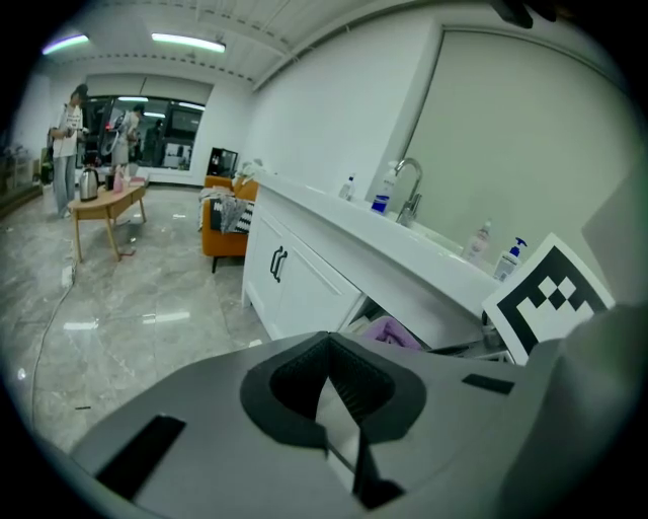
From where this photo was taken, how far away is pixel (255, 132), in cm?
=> 203.6 cm
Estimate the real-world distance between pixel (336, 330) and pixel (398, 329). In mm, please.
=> 234 mm
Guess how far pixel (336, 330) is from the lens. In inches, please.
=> 13.4 in
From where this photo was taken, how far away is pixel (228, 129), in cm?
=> 237.1 cm
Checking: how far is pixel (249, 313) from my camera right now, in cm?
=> 83.3 cm
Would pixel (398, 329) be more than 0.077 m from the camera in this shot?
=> yep
